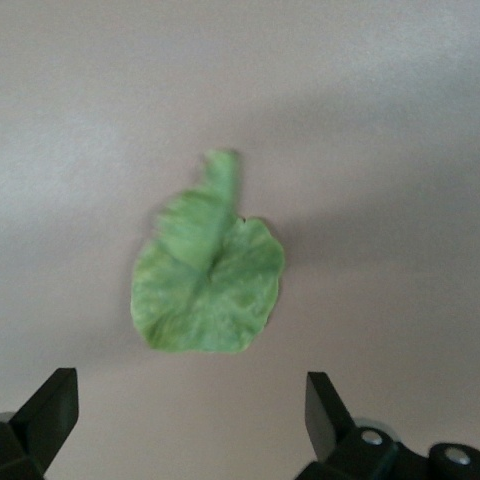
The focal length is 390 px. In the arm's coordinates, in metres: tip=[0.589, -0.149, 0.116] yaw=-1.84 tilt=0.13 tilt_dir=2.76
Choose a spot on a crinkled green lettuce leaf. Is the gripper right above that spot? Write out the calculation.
Crinkled green lettuce leaf: at (208, 272)
Where the gripper would land: (205, 295)
Error right in the picture ≈ 0.002 m
Error up in the picture ≈ 0.017 m
Picture right, in the arm's axes = (cos(yaw), sin(yaw)) = (cos(-1.84), sin(-1.84)) = (-0.266, -0.964)
Picture up, in the arm's axes = (-sin(yaw), cos(yaw)) = (0.964, -0.266)
Move = error right × picture right + error up × picture up = 0.002 × (-0.266, -0.964) + 0.017 × (0.964, -0.266) = (0.016, -0.006) m
Target = tip + move = (0.589, -0.149) + (0.016, -0.006) = (0.605, -0.155) m
Distance to move = √(0.016² + (-0.006)²) = 0.017 m
Lined up (within 0.02 m)? 0.017 < 0.02, so yes
